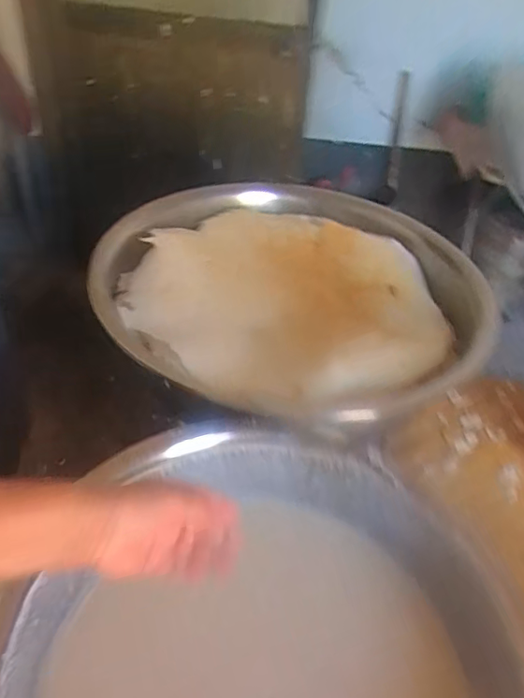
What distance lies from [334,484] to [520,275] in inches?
61.95

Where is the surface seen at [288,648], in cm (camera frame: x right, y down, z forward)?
(3.5, 38.9, 70.7)

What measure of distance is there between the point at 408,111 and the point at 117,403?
1360mm

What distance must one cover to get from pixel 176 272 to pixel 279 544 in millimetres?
478

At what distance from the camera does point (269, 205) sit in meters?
1.148

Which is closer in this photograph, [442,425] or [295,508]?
[295,508]

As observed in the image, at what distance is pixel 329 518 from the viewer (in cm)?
76.3

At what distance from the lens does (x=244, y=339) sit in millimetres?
852

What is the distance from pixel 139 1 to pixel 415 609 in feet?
4.857

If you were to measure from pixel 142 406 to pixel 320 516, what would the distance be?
1.048 m

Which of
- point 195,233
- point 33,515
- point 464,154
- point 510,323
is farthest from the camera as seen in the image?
point 510,323

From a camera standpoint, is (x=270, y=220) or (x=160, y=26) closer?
(x=270, y=220)

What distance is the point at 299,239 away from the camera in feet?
3.649

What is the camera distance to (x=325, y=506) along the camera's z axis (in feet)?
2.511

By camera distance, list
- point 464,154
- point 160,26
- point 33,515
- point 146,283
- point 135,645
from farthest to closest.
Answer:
point 464,154 > point 160,26 > point 146,283 > point 135,645 > point 33,515

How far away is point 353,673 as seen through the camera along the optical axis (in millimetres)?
674

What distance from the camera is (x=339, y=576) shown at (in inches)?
29.20

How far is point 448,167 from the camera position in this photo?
1.915m

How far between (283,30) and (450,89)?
2.024 ft

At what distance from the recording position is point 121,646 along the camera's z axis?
69.4cm

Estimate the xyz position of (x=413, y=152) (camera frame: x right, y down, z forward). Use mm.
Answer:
(530, -691, 1911)

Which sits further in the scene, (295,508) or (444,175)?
(444,175)

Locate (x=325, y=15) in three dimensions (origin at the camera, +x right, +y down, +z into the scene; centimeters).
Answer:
(16.2, -85.5, 139.8)
